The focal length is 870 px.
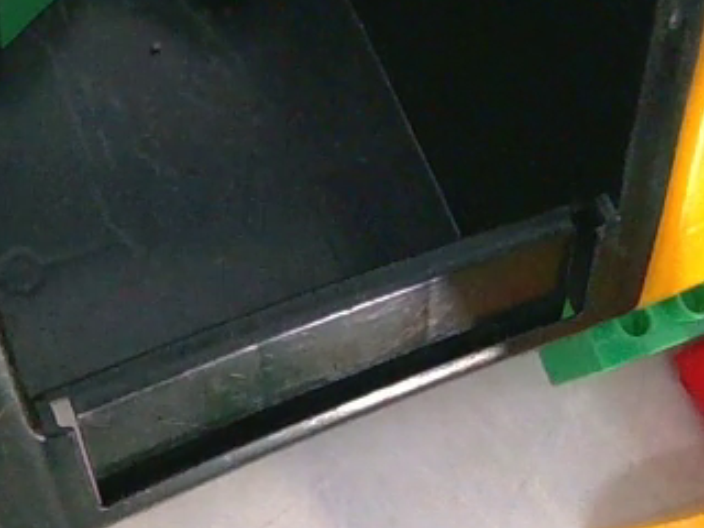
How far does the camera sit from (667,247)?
164 mm

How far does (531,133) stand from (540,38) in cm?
1.8

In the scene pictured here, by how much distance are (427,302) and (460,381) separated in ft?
0.17

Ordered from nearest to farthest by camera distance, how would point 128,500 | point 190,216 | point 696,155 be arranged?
point 128,500 < point 696,155 < point 190,216

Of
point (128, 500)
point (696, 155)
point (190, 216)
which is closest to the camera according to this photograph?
point (128, 500)

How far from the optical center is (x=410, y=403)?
184 millimetres

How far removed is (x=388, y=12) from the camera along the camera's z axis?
0.19 metres

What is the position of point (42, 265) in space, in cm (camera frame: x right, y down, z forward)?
(-6.1, 0.0, 16.4)

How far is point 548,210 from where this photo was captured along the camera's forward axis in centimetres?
15.1

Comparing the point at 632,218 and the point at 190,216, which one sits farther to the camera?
the point at 190,216

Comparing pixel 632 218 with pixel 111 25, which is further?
pixel 111 25

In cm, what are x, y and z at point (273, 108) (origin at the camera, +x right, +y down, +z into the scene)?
(-1.7, -3.4, 19.0)

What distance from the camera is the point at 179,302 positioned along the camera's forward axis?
0.17 m

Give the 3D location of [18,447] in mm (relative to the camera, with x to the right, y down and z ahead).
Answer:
(-44, 24, 109)

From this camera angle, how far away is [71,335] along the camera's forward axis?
0.16 meters

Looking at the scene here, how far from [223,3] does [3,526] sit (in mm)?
126

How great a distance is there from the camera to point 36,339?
16.0 centimetres

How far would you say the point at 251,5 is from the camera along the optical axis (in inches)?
7.72

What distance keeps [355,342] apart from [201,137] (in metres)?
0.07

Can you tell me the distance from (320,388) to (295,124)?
2.76 inches

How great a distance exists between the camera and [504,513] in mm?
184

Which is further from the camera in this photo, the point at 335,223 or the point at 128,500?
the point at 335,223

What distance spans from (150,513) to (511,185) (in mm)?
94
